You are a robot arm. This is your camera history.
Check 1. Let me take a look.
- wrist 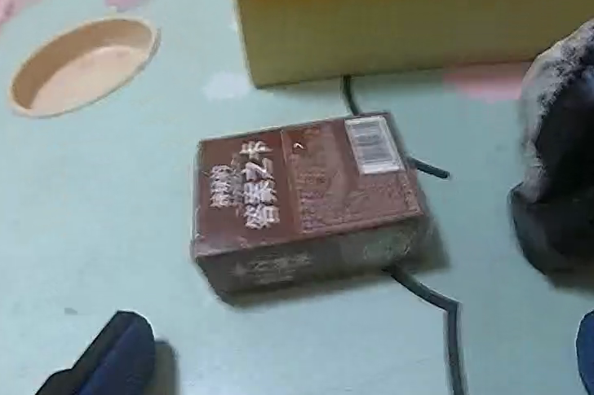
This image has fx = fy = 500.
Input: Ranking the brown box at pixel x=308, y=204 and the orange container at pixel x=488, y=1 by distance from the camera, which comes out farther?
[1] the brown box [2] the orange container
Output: 2
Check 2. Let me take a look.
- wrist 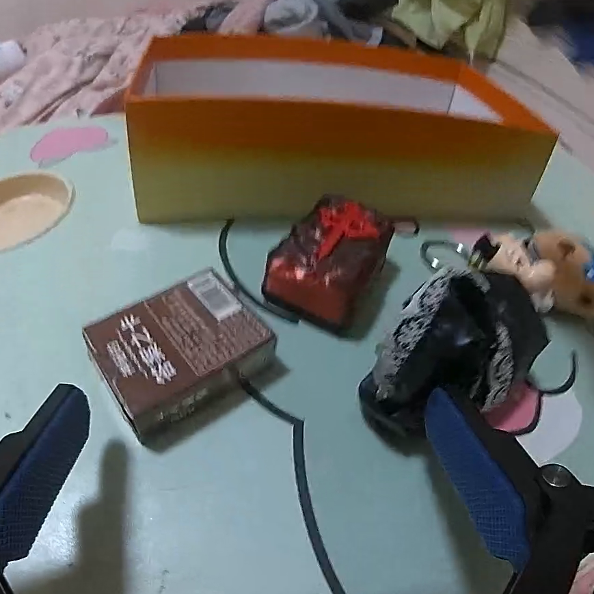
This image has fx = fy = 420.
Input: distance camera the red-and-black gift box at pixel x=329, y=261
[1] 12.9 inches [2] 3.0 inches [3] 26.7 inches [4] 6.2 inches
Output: 4
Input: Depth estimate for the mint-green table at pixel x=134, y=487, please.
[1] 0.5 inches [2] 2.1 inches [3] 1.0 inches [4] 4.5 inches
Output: 4
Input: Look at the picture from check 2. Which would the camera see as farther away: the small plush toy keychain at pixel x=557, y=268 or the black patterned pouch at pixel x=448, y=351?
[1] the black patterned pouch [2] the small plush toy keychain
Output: 2
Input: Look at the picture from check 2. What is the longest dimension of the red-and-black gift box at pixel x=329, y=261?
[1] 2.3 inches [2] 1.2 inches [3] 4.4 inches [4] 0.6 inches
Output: 1
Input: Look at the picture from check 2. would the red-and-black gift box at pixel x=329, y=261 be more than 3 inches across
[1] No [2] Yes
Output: 1
